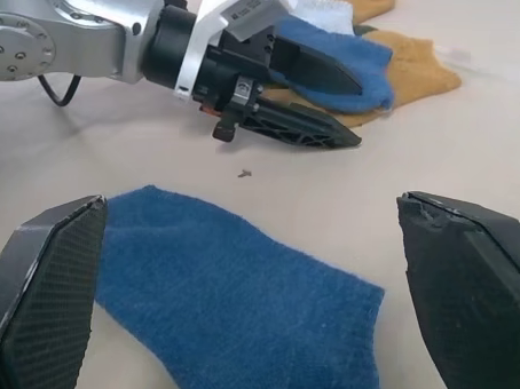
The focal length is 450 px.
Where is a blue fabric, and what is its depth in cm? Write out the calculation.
Pixel: (259, 328)
Edge pixels: (109, 311), (377, 311)
Apparent span = 377 - 109 = 268 px
Real span ≈ 11.2 cm
Distance = focal length · real span / apparent span = 450 · 11.2 / 268 = 18.8 cm
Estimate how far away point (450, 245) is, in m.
0.08
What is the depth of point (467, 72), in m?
0.33
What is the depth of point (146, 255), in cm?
21.2
